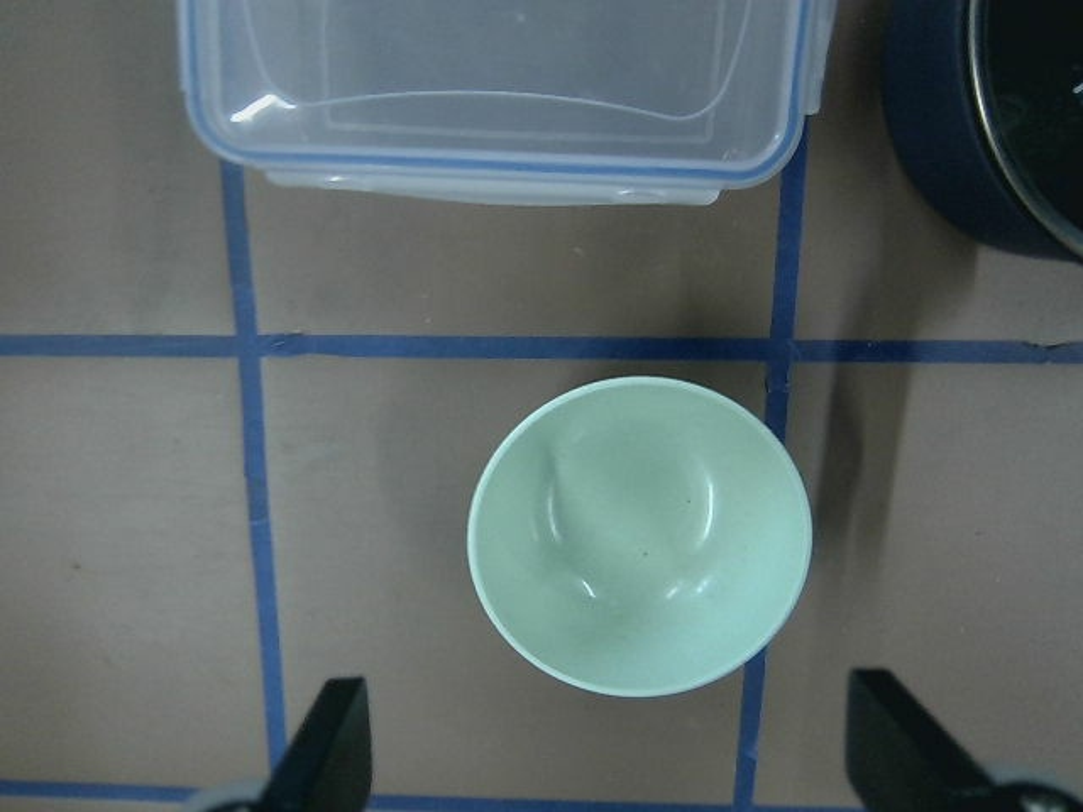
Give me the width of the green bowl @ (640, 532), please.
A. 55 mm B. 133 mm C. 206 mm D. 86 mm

B

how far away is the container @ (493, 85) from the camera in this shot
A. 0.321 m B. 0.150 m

A

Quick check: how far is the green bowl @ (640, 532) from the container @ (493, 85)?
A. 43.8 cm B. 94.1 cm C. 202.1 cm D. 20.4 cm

D

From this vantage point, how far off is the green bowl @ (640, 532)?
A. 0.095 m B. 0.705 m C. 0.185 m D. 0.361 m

D

